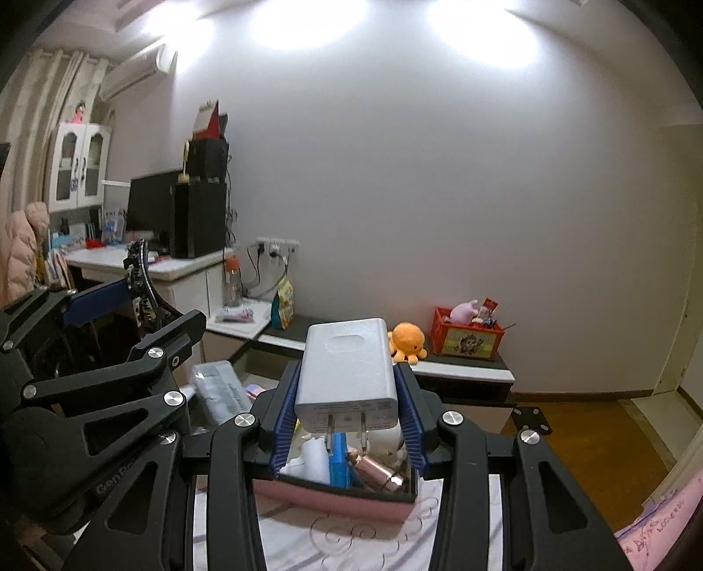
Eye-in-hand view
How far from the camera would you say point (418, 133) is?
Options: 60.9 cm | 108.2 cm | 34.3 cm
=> 108.2 cm
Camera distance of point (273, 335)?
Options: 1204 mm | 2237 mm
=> 1204 mm
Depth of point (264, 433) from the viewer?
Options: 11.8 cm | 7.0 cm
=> 7.0 cm
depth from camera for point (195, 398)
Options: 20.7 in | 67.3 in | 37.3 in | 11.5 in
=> 11.5 in
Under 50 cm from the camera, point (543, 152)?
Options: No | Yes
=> No
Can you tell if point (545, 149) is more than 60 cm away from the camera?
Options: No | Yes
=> Yes
